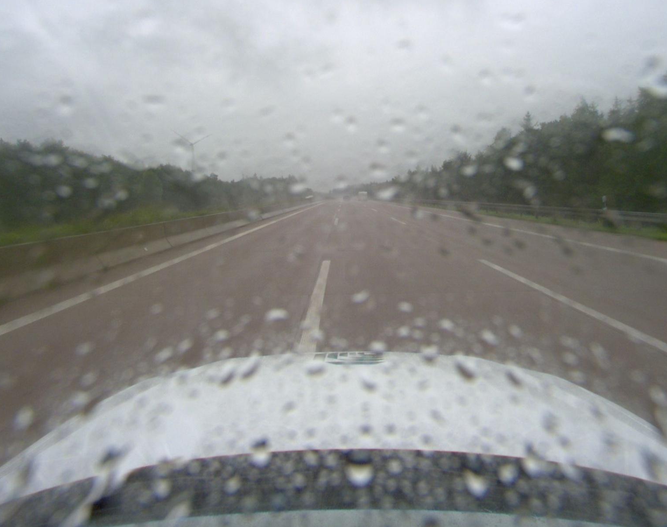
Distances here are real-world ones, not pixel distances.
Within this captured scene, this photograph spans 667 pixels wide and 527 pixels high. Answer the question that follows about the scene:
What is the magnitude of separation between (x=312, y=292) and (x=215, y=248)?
660 cm

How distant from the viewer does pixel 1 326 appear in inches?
215

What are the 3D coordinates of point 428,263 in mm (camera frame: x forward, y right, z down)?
(9220, 2050, -22)

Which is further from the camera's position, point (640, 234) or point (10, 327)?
point (640, 234)

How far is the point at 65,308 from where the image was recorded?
621cm

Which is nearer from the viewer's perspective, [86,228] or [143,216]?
[86,228]

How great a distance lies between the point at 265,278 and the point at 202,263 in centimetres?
261

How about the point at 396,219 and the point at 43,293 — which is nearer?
the point at 43,293

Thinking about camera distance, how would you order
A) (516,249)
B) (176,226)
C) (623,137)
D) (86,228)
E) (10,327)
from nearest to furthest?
(10,327)
(86,228)
(516,249)
(176,226)
(623,137)

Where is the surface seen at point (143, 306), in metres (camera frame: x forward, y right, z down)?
(6.20, -2.66, 0.55)

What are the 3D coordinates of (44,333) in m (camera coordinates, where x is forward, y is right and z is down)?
(5.28, -3.39, 0.78)

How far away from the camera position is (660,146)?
3380 centimetres

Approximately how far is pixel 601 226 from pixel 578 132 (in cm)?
3792

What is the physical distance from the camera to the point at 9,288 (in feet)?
22.0

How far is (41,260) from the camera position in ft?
24.6

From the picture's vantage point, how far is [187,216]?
1482 centimetres

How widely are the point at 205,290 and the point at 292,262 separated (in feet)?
9.65

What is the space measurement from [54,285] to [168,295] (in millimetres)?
2284

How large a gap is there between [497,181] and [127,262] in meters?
61.5

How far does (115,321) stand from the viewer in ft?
18.2

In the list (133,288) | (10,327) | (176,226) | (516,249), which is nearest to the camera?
(10,327)

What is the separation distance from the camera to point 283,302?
20.8 feet

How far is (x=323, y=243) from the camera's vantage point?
13.5 metres
